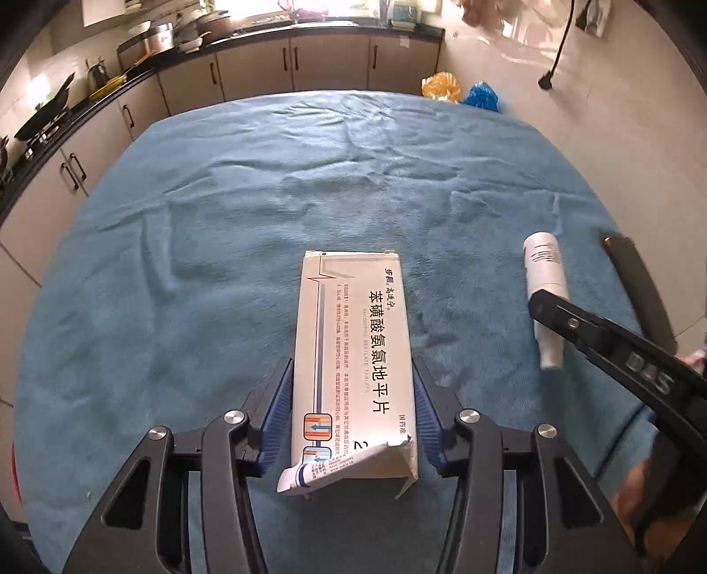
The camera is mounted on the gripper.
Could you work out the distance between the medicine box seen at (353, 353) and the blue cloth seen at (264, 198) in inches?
5.8

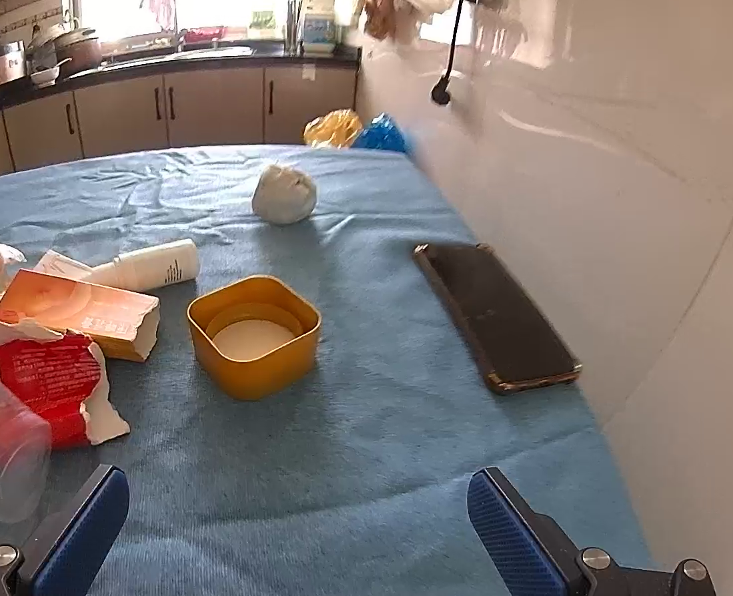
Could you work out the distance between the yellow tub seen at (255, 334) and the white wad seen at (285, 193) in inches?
6.1

